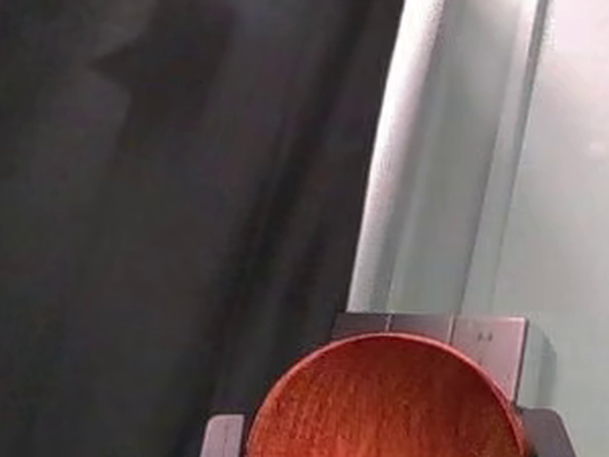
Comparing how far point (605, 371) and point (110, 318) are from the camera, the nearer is point (605, 371).
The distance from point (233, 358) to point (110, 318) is 150 millimeters.
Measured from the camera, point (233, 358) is 933 millimeters away.
